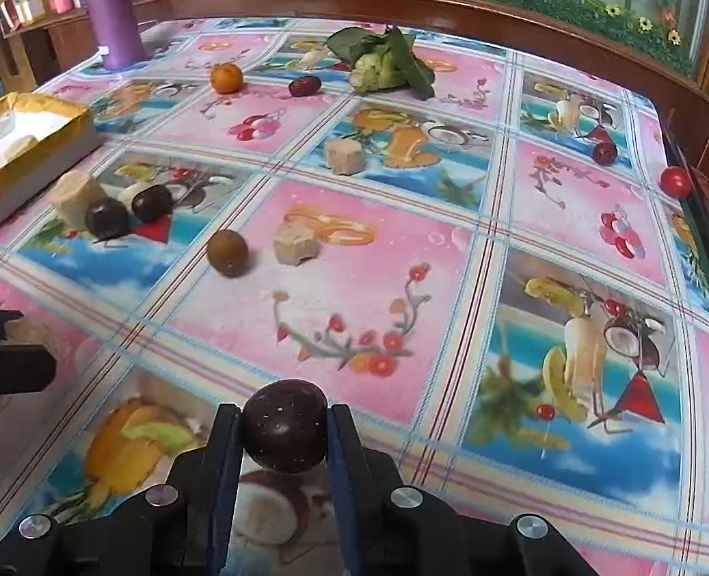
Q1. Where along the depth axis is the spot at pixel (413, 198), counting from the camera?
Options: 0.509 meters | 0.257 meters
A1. 0.257 meters

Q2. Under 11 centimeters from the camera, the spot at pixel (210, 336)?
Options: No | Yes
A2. No

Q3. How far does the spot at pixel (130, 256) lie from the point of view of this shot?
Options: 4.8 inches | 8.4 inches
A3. 8.4 inches

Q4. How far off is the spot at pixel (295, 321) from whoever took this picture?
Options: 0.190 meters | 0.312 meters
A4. 0.190 meters

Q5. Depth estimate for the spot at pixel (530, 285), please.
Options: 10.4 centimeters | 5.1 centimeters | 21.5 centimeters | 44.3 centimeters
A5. 21.5 centimeters

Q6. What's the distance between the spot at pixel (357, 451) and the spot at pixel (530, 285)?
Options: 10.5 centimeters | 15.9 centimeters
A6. 15.9 centimeters

